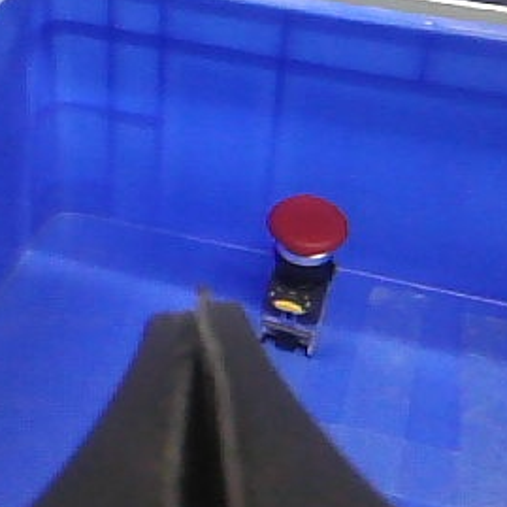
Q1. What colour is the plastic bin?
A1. The plastic bin is blue.

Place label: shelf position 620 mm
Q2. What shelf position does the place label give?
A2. 620 mm

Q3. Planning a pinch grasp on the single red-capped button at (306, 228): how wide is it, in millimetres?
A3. about 37mm

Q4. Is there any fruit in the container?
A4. No, there is no fruit in the container.

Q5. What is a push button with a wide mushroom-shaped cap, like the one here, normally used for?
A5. It is normally pressed to switch a machine, often to stop it in an emergency.

